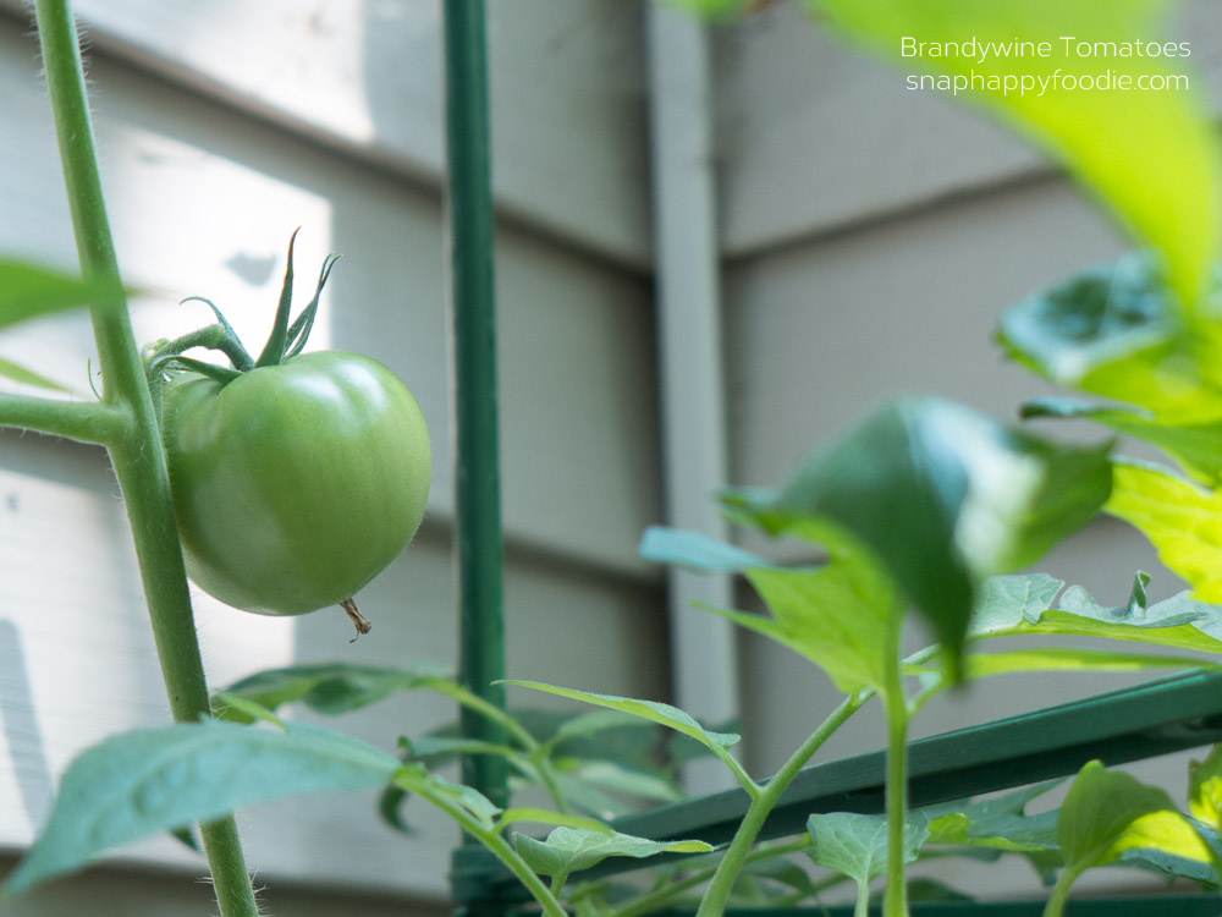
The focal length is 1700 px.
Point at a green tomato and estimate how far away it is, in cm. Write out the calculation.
Position in the image: (295, 478)
Edges: (182, 547), (417, 405)
Apparent size = sqrt((417 - 182)^2 + (547 - 405)^2) = 275 px
True size ≈ 5.8 cm
Depth = focal length * true size / apparent size = 1700 * 5.8 / 275 = 35.9 cm
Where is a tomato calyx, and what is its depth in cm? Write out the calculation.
Position in the image: (231, 342)
Edges: (148, 379), (339, 257)
Apparent size = sqrt((339 - 148)^2 + (379 - 257)^2) = 227 px
True size ≈ 5.2 cm
Depth = focal length * true size / apparent size = 1700 * 5.2 / 227 = 38.9 cm
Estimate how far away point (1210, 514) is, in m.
0.34
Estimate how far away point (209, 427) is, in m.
0.36
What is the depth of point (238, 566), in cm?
36.0
